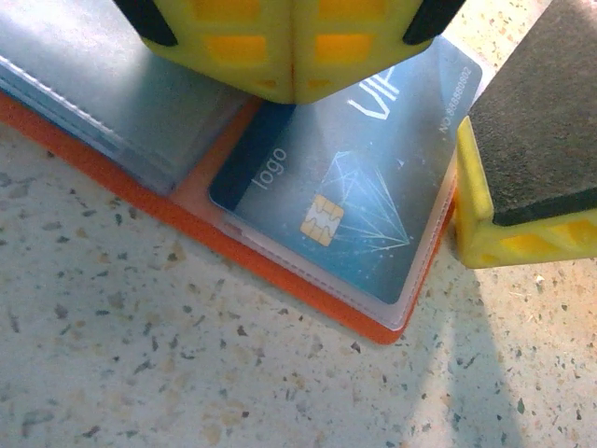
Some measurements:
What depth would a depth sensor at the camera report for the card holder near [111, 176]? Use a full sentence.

The depth of the card holder near [111, 176] is 7.8 centimetres.

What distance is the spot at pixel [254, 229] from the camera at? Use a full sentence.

Along the camera's viewing axis, the spot at pixel [254, 229] is 8.6 centimetres out.

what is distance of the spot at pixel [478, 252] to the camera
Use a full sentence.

The picture puts the spot at pixel [478, 252] at a depth of 9.5 centimetres.

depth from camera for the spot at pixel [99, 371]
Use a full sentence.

From where the picture was taken, the spot at pixel [99, 371] is about 7.3 centimetres away.

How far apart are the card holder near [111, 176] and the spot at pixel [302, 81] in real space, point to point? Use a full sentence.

The distance of the card holder near [111, 176] from the spot at pixel [302, 81] is about 4.6 centimetres.

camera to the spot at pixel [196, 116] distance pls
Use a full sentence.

The range from the camera to the spot at pixel [196, 116] is 8.5 centimetres.

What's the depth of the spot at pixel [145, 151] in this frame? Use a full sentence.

Measured from the camera, the spot at pixel [145, 151] is 7.9 centimetres away.

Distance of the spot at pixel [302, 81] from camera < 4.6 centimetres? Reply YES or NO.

NO

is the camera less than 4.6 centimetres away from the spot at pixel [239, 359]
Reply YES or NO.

NO

